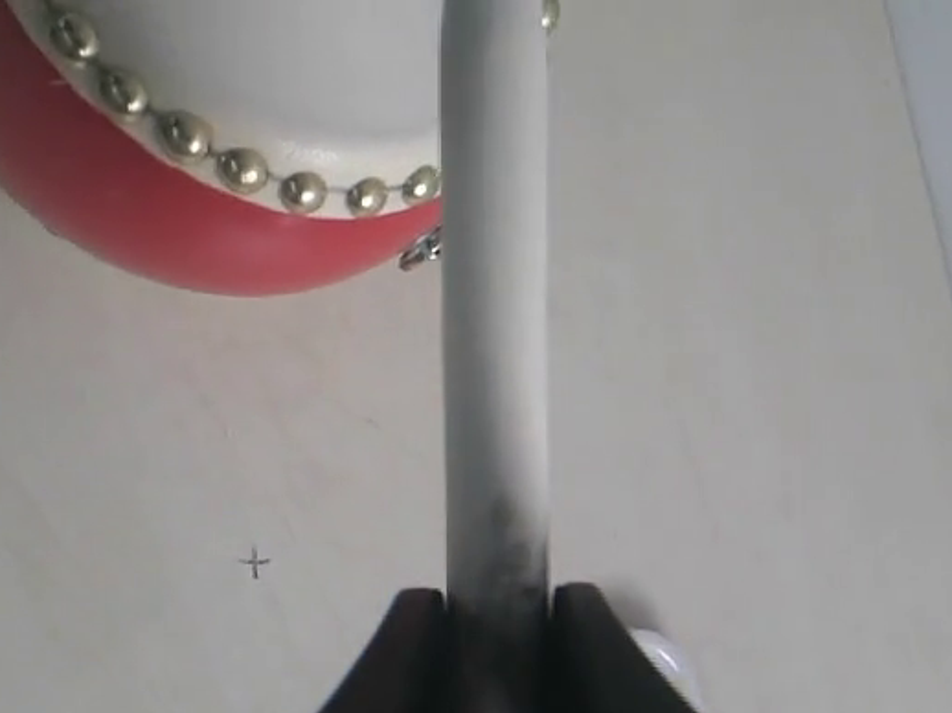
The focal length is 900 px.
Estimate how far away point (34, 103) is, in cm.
16.9
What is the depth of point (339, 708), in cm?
8.7
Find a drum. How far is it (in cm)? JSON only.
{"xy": [239, 146], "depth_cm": 16.7}
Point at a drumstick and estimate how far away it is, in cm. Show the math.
Position in the image: (493, 37)
Edges: (448, 441), (547, 440)
Size in the image = √((547 − 448)² + (441 − 440)²) = 99 px
Physical size ≈ 1.1 cm
Depth = focal length × physical size ÷ size in the image = 900 × 1.1 ÷ 99 = 10.0 cm
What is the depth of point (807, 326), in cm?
43.0
